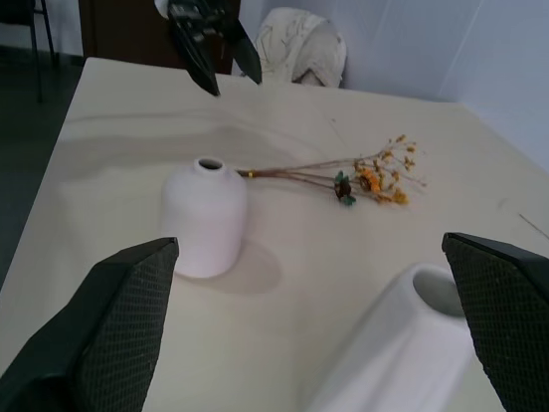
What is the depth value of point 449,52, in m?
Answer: 0.863 meters
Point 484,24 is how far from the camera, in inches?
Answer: 30.8 inches
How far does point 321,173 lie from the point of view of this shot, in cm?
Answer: 49.7 centimeters
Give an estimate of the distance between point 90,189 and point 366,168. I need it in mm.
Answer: 308 millimeters
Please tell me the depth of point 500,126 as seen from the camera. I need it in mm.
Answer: 769 millimeters
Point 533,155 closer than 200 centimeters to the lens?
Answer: yes
